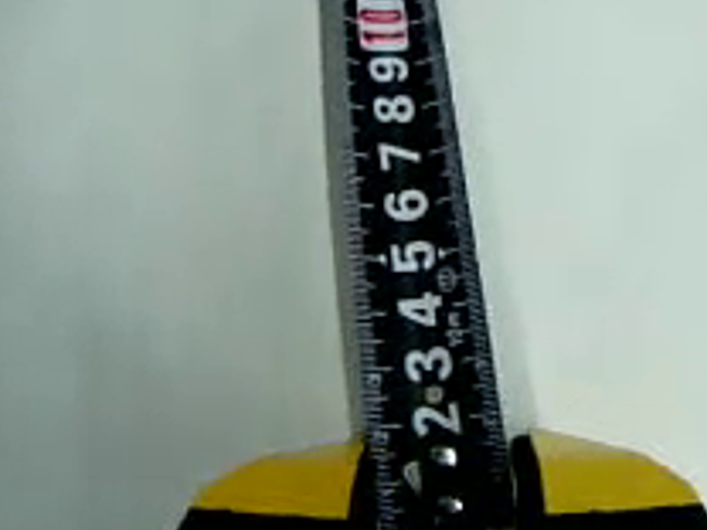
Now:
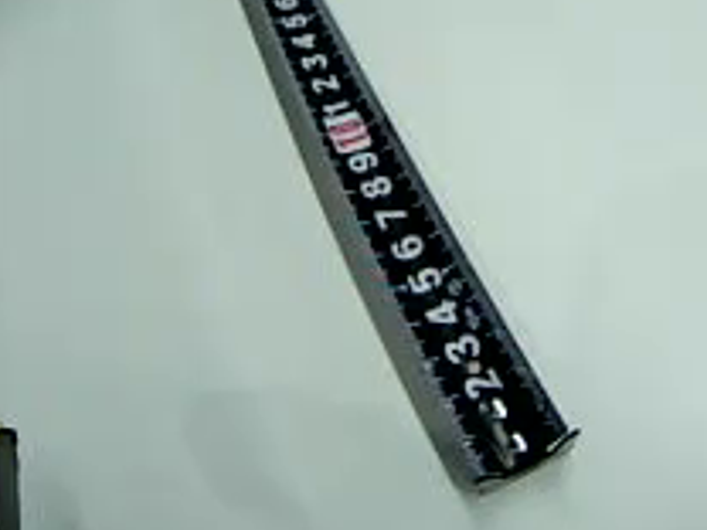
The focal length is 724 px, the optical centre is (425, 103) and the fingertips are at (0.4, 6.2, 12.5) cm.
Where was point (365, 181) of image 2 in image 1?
[382, 96]
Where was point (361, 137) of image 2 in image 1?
[397, 35]
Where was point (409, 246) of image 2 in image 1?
[408, 202]
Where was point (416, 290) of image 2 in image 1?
[395, 259]
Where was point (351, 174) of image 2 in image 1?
[368, 80]
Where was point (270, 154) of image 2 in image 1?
out of view
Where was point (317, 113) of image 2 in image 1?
out of view
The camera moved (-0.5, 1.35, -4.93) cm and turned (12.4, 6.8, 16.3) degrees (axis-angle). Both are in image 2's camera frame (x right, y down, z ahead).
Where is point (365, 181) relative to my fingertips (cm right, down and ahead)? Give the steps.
Same point in image 1: (382, 96)
Lens distortion: small
Without the rotation = (382, 96) rotated by (-12.4, -6.8, -16.3) degrees = (316, 279)
Parallax in y = 279 - 181 = 98 px
Pixels from centre = 279 - 103 = 176 px
Depth = (focal length * move down - pixels from centre * move ahead) / parallax = (724 * 1.35 - 176 * (-4.93)) / 98 = (977.4 - (-867.68)) / 98 = 1845.08 / 98 = 18.8 cm
Right of the camera = (x - centre x) * depth / focal length = (365 - 425) * 18.8 / 724 = -1.6 cm
Down from the camera = (y - centre y) * depth / focal length = (181 - 103) * 18.8 / 724 = 2.0 cm
Offset = (right, down, depth) - fingertips = (-1.6, 2.0, 18.8) - (0.4, 6.2, 12.5) = (-2.0, -4.2, 6.3) cm
Would closing now pinch that exact spot? no
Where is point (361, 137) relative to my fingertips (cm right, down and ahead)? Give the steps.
Same point in image 1: (397, 35)
Lens distortion: small
Without the rotation = (397, 35) rotated by (-12.4, -6.8, -16.3) degrees = (315, 214)
Parallax in y = 214 - 137 = 77 px
Pixels from centre = 214 - 103 = 111 px
Depth = (focal length * move down - pixels from centre * move ahead) / parallax = (724 * 1.35 - 111 * (-4.93)) / 77 = (977.4 - (-547.23)) / 77 = 1524.63 / 77 = 19.8 cm
Right of the camera = (x - centre x) * depth / focal length = (361 - 425) * 19.8 / 724 = -1.8 cm
Down from the camera = (y - centre y) * depth / focal length = (137 - 103) * 19.8 / 724 = 0.9 cm
Offset = (right, down, depth) - fingertips = (-1.8, 0.9, 19.8) - (0.4, 6.2, 12.5) = (-2.2, -5.3, 7.3) cm
Would closing now pinch that exact spot? no
